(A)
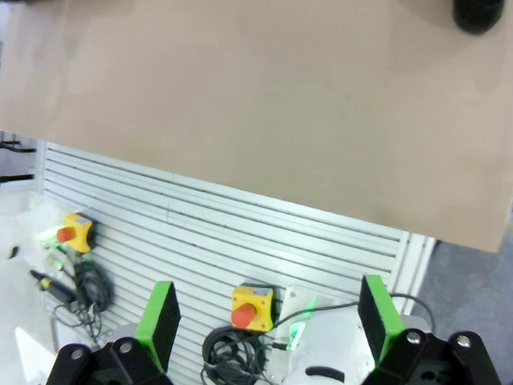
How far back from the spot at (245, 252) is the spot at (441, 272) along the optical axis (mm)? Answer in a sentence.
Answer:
The distance from the camera to the spot at (441, 272) exceeds that to the spot at (245, 252) by 538 mm.
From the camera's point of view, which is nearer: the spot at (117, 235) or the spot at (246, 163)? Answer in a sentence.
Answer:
Checking the spot at (117, 235) against the spot at (246, 163), the one with less depth is the spot at (246, 163).
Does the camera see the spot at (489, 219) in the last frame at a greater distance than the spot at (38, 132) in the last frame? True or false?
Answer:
False.
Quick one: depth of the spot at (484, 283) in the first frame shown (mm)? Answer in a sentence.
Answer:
The camera sees the spot at (484, 283) in the first frame shown at a depth of 1148 mm.
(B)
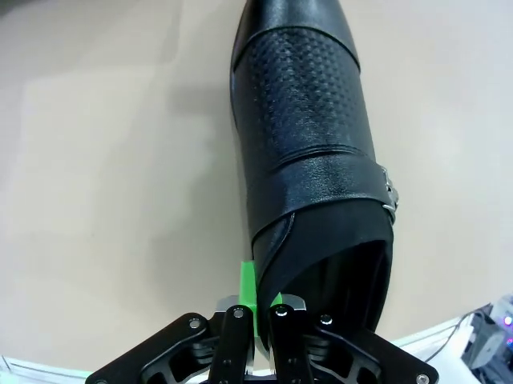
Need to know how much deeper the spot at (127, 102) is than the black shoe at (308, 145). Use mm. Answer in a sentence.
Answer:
Subtracting the depth of the black shoe at (308, 145) from that of the spot at (127, 102) gives 55 mm.
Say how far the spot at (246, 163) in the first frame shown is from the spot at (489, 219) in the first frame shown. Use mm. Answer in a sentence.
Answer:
The spot at (489, 219) in the first frame shown lies at a distance from the spot at (246, 163) in the first frame shown of about 361 mm.
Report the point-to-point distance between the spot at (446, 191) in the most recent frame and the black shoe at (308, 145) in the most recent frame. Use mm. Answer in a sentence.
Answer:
Going straight from the spot at (446, 191) in the most recent frame to the black shoe at (308, 145) in the most recent frame covers 201 mm.
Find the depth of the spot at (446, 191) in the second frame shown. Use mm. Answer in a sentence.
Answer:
The distance from the camera to the spot at (446, 191) in the second frame shown is 241 mm.
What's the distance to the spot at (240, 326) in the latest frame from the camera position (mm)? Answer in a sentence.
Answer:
The spot at (240, 326) in the latest frame appears at a camera distance of 96 mm.
